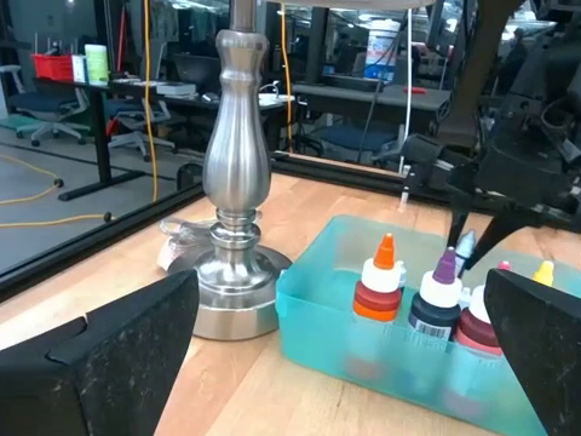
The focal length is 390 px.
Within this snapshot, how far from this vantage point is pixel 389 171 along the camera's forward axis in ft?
2.708

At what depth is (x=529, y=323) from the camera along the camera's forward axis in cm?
8.4

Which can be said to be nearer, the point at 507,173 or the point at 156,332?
the point at 156,332

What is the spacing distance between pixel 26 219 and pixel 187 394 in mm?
2391

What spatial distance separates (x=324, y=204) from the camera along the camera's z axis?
2.250ft

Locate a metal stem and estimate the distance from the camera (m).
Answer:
[237,158], 0.320 m

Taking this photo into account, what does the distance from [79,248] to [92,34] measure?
12.762ft

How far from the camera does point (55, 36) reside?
355.5 cm

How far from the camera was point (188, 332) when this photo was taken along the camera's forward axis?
102 millimetres

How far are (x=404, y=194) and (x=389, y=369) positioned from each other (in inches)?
19.55

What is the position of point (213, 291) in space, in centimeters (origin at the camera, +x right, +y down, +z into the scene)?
(-6.7, 6.4, 34.4)

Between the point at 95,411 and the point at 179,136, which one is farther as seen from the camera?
the point at 179,136

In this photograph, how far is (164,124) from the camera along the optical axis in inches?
143.92

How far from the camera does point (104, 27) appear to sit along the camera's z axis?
358.8cm

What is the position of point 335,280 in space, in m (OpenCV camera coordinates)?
(0.052, 0.072, 0.448)

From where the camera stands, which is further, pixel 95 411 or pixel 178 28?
pixel 178 28

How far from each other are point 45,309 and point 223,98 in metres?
0.247

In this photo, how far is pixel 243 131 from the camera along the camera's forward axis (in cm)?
31.8
